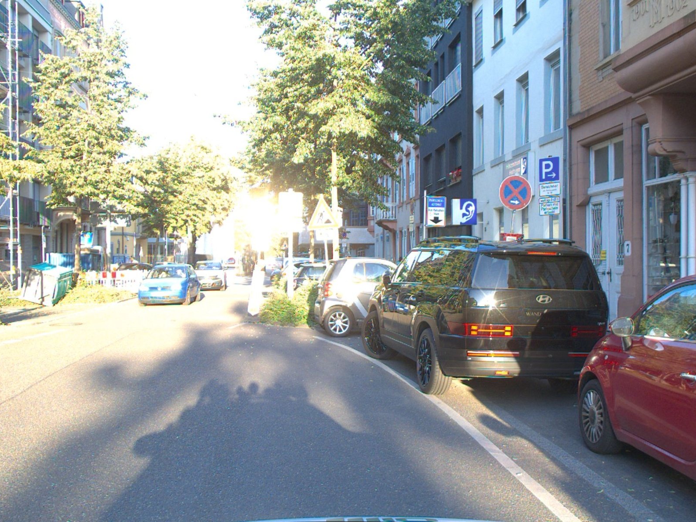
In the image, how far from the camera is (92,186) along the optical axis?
2690 centimetres

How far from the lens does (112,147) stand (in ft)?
86.6

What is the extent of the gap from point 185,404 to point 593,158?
38.2ft

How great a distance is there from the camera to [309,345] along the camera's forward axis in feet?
40.6

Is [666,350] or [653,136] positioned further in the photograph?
[653,136]

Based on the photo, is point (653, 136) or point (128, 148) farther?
point (128, 148)

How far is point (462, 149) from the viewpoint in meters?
25.3

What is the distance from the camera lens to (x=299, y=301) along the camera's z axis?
1772cm

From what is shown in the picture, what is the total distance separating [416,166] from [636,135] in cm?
2198

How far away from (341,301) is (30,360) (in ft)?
19.3

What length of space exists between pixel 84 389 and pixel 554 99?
551 inches

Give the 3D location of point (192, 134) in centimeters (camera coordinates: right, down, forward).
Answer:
(-1599, -1243, 7210)

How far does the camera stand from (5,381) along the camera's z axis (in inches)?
346

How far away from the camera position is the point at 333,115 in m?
19.3

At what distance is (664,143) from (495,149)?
11.5 meters

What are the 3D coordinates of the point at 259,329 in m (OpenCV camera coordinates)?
(-1.93, 1.43, 15.38)

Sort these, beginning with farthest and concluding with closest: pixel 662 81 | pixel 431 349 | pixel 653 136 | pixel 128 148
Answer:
pixel 128 148 > pixel 653 136 > pixel 662 81 > pixel 431 349

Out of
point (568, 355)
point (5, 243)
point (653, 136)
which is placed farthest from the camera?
point (5, 243)

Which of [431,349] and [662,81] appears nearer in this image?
[431,349]

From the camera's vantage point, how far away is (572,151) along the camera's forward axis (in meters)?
16.3

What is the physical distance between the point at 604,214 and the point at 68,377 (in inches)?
448

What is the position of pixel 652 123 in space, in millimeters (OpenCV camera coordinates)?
(4829, -2079, 11139)

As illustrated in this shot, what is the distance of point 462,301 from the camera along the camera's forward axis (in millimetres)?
7287
